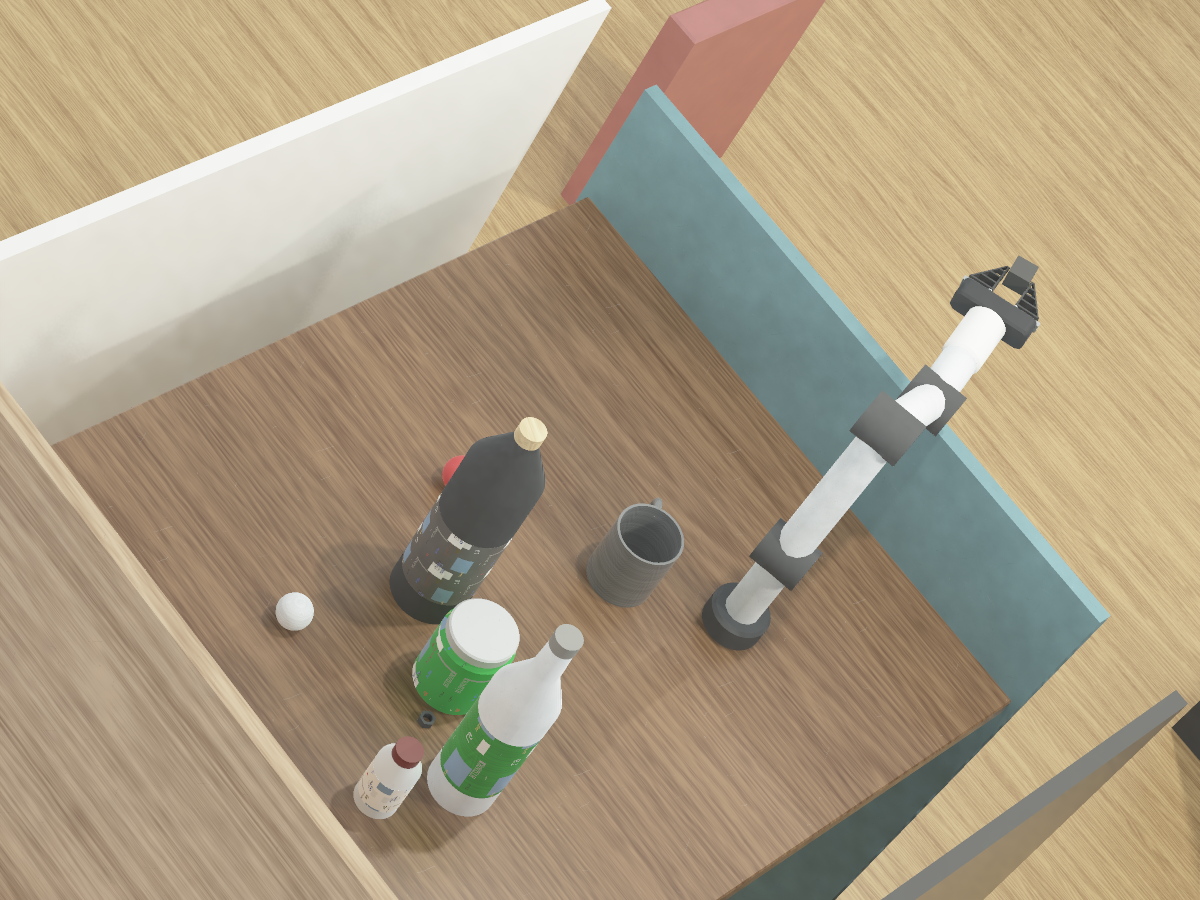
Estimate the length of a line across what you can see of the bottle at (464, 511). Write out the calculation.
Actual size ≈ 8.7 cm
Opposite edges: (440, 495), (509, 541)
Size in the image = √((509 - 440)² + (541 - 495)²) = 83 px
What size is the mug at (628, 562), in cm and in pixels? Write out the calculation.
Actual size ≈ 11.8 cm
Opposite edges: (602, 598), (666, 513)
Size in the image = √((666 - 602)² + (598 - 513)²) = 106 px
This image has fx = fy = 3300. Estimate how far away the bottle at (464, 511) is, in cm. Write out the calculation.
Depth = focal length · actual size / size in the image = 3300 · 8.7 / 83 = 345.9 cm
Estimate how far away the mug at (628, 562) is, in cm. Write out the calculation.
Depth = focal length · actual size / size in the image = 3300 · 11.8 / 106 = 367.4 cm
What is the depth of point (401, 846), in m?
3.35
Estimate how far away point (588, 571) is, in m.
3.64
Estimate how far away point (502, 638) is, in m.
3.41
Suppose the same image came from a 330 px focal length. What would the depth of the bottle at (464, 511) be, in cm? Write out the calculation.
Depth = focal length · actual size / size in the image = 330 · 8.7 / 83 = 34.6 cm
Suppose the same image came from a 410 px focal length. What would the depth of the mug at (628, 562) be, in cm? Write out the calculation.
Depth = focal length · actual size / size in the image = 410 · 11.8 / 106 = 45.6 cm
